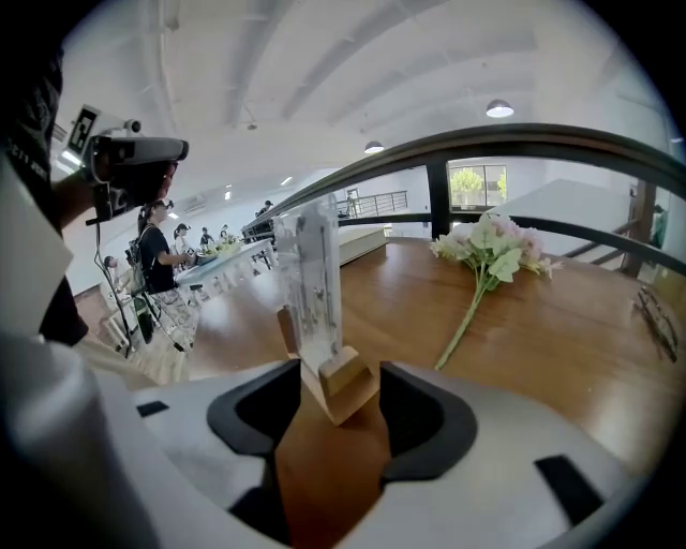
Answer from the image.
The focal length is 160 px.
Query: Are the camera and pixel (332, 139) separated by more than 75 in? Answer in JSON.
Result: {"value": true}
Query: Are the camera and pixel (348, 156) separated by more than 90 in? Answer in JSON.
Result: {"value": true}
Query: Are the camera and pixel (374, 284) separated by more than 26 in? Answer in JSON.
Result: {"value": false}
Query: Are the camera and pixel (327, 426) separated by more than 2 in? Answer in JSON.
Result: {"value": true}
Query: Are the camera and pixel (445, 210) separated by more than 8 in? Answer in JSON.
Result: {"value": true}
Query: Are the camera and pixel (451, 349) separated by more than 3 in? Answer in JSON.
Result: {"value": true}
